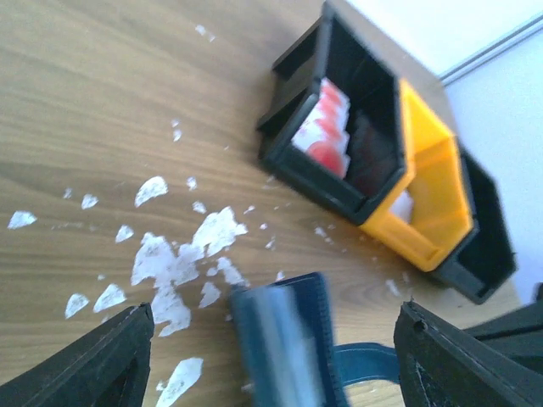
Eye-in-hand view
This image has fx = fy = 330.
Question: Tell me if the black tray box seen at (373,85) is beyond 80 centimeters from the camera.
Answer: No

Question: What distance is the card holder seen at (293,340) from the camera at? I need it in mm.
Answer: Roughly 165 millimeters from the viewpoint.

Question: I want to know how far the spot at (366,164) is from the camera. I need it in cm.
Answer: It's 33.6 centimeters away.

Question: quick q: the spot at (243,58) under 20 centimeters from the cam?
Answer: No

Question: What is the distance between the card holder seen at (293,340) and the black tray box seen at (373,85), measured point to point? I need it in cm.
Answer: Roughly 31.6 centimeters.

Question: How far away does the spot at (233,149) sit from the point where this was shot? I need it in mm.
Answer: Looks like 282 millimeters.

